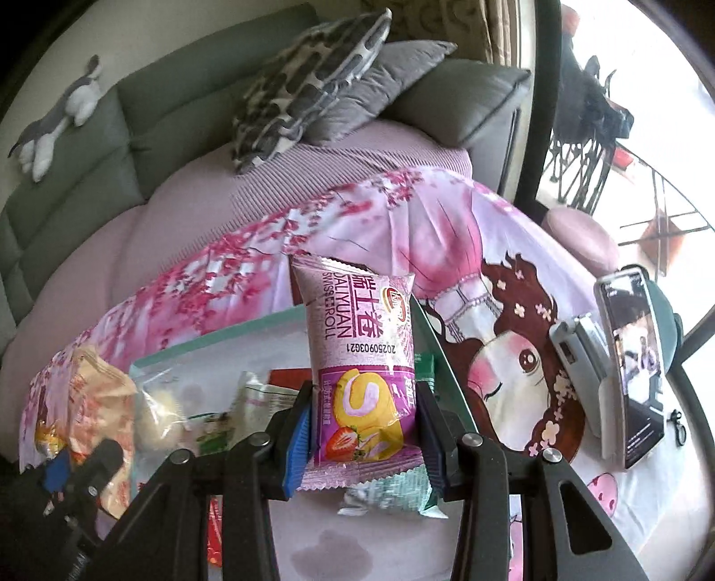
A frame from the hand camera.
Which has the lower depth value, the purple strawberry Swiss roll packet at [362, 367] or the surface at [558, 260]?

purple strawberry Swiss roll packet at [362, 367]

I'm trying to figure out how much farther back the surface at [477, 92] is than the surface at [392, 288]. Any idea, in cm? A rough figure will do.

26

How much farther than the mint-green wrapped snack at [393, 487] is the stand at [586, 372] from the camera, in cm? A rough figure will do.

4

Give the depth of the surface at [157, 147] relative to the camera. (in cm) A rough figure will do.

57

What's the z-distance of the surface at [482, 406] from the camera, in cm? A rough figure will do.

18

